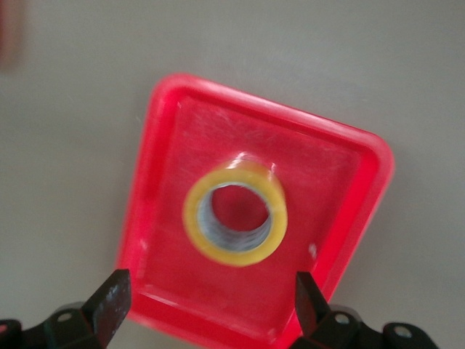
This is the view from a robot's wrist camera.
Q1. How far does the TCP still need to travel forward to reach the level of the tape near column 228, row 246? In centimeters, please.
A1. 15.5 cm

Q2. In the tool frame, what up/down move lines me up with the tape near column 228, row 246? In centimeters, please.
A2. 4.0 cm down

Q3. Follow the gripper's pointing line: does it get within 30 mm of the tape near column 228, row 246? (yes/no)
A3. no

